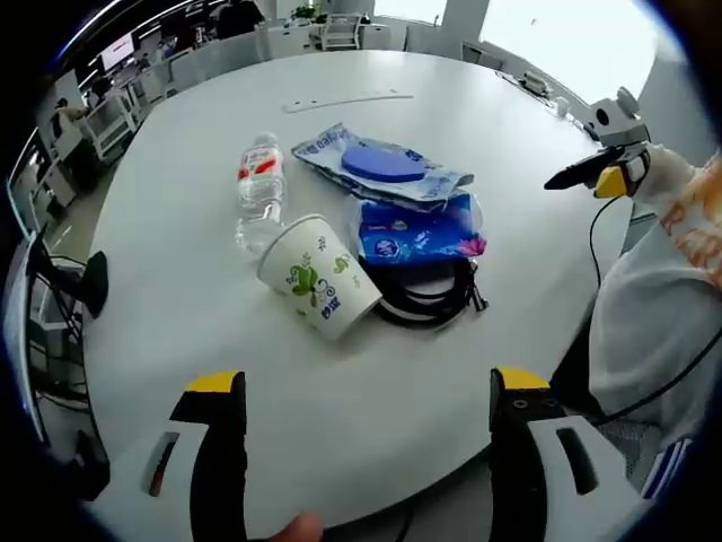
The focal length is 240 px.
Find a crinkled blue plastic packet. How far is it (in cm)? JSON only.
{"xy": [426, 194], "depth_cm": 21.1}
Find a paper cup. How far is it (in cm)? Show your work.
Pixel: (307, 264)
Endpoints: (291, 305), (346, 250)
Apparent size = sqrt((346 - 291)**2 + (305 - 250)**2) = 78 px
True size ~ 5.8 cm
Distance from the camera = focal length * true size / apparent size = 240 * 5.8 / 78 = 17.8 cm
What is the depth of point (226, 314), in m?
0.19
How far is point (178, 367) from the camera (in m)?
0.16
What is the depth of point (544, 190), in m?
0.34
